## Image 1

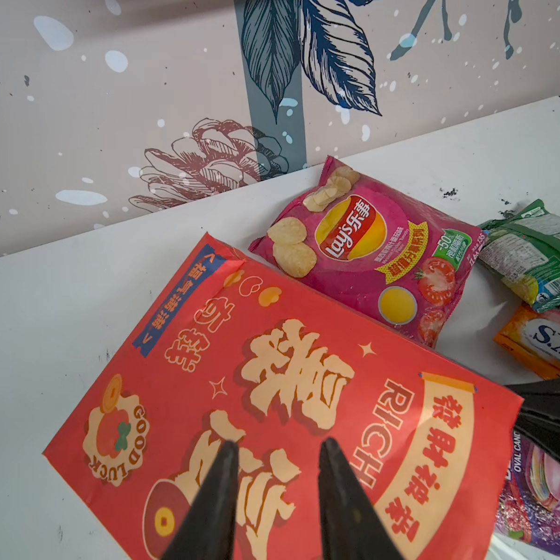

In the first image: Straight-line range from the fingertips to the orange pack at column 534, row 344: 377 millimeters.
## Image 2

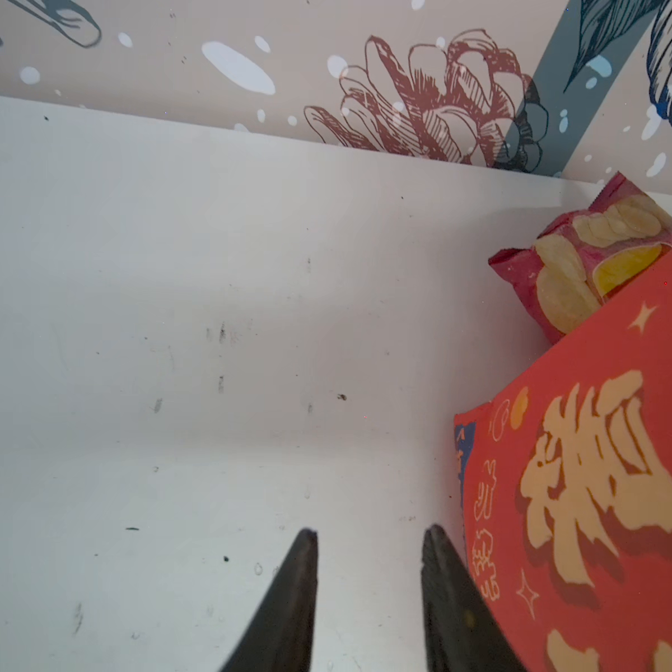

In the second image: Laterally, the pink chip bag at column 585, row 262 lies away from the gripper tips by 182 millimeters right.
